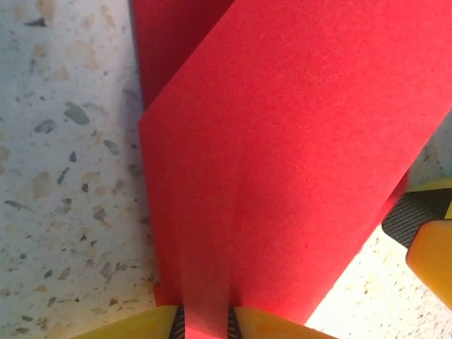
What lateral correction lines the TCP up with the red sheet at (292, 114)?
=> 0.8in to the right.
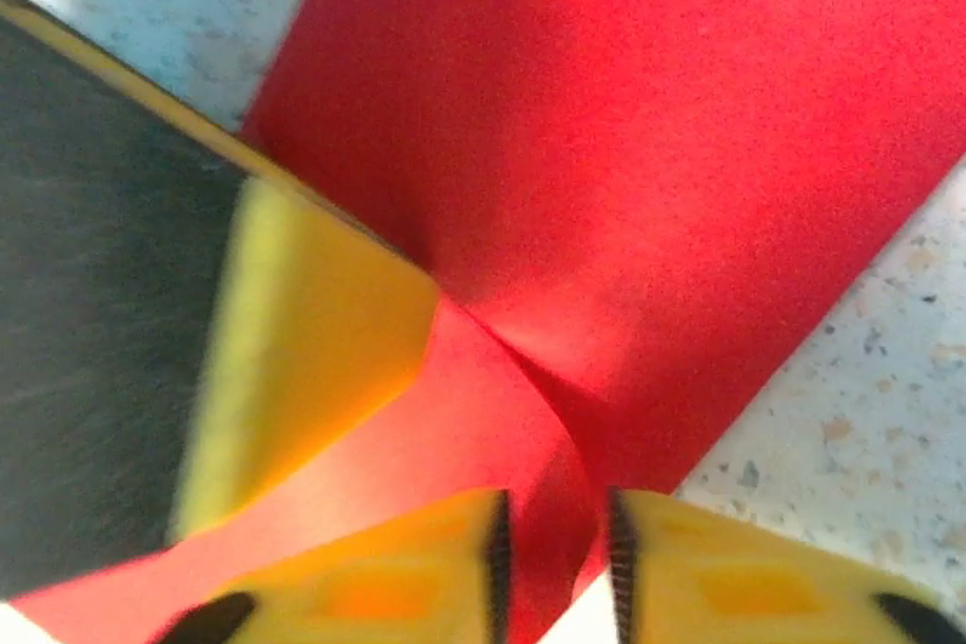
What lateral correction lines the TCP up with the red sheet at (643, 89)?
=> 0.4in to the right.
